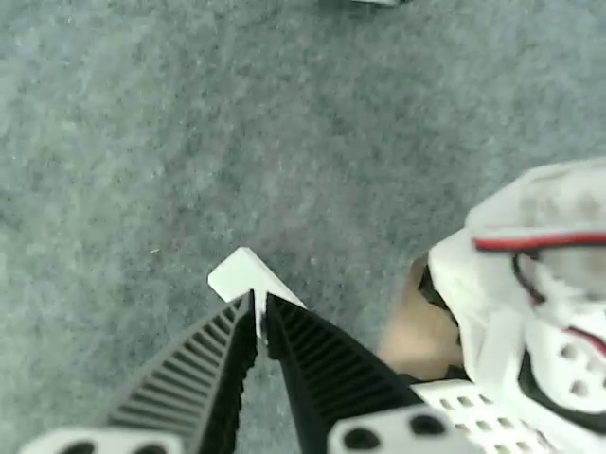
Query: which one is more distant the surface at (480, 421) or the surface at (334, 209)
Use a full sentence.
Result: Out of the surface at (480, 421) and the surface at (334, 209), the one further from the camera is the surface at (334, 209).
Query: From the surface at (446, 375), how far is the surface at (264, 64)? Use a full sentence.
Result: The distance from the surface at (446, 375) to the surface at (264, 64) is 17.2cm.
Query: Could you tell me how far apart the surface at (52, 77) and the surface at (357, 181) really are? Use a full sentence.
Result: Between the surface at (52, 77) and the surface at (357, 181), the distance is 15.6cm.
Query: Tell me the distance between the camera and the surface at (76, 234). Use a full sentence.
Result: The depth of the surface at (76, 234) is 19.1cm.
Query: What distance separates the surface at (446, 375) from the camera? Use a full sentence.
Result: The camera is separated from the surface at (446, 375) by 18.8cm.
